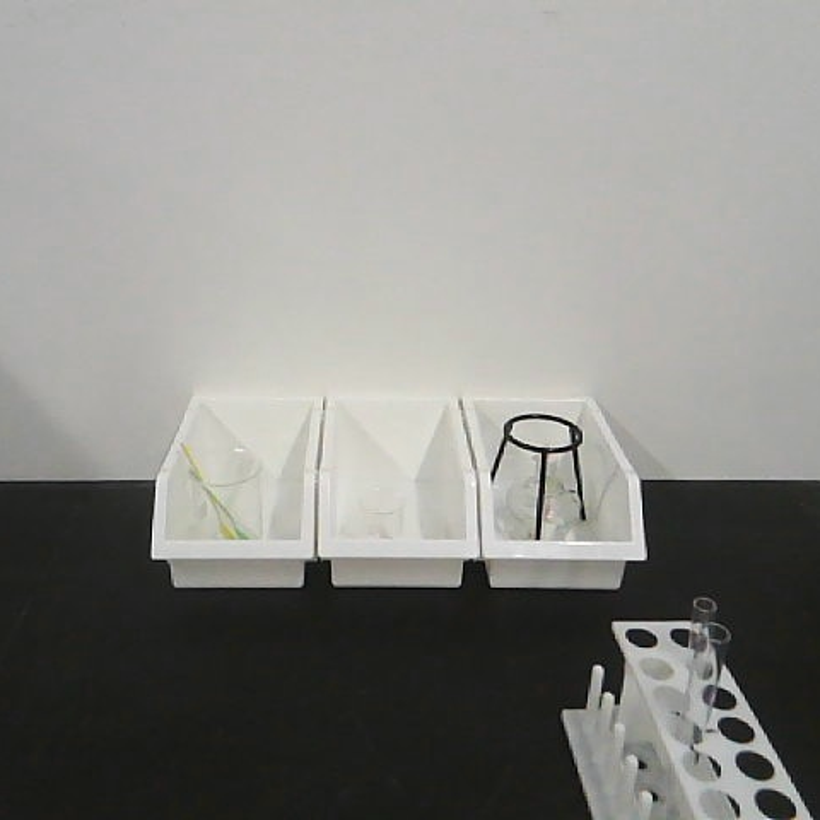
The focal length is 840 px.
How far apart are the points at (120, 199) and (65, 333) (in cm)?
17.3
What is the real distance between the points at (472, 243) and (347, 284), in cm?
14.5
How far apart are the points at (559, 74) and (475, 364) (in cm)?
32.2
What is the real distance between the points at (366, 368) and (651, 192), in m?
0.369
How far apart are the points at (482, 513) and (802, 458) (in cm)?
47.7
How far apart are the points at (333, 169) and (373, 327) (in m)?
0.181
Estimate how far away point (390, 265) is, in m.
0.936
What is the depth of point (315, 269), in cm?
93.8
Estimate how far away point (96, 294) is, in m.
0.945
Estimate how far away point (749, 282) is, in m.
0.949
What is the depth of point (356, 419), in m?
1.000
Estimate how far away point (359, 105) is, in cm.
86.4
